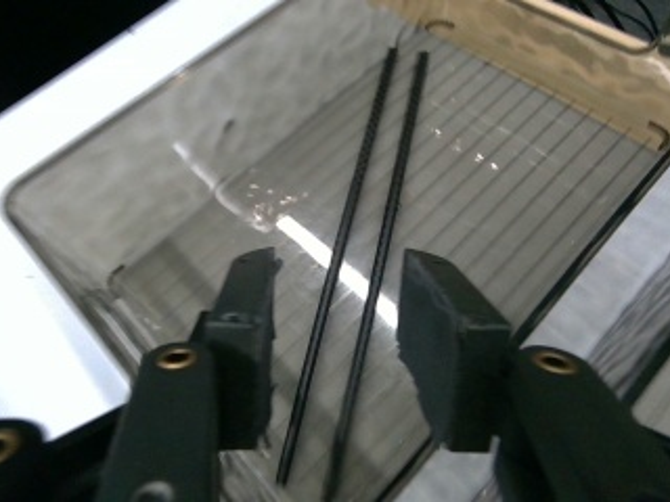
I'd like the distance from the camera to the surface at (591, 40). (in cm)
24.1 cm
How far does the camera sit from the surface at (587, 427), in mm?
57 mm
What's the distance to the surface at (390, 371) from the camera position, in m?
0.195 m
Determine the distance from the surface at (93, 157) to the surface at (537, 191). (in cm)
20.3 cm
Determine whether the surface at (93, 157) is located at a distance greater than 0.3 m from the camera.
no
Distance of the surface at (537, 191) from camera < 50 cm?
yes
